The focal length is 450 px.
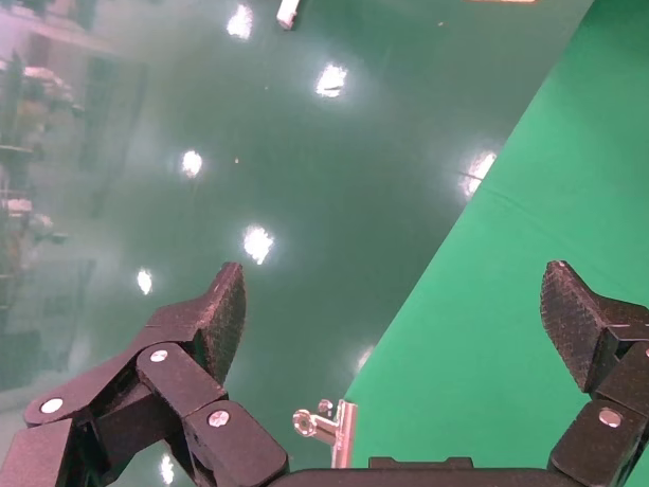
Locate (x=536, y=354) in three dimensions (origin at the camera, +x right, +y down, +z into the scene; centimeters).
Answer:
(17.9, 9.3, 37.0)

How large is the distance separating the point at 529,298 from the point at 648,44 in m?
0.210

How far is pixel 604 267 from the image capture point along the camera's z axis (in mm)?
339

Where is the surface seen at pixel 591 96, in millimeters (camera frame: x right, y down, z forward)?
(214, -117, 352)

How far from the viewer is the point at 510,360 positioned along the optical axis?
38.5cm

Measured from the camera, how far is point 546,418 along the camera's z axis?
1.186 ft

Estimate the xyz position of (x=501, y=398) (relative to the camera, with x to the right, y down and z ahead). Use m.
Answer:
(0.156, 0.137, 0.388)

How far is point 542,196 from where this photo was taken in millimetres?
375

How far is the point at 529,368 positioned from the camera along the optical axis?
37.3 cm

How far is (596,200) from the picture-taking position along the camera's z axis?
34.5 centimetres

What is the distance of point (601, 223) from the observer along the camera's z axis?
1.122ft

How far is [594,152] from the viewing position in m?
0.348

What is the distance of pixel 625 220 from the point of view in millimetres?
331
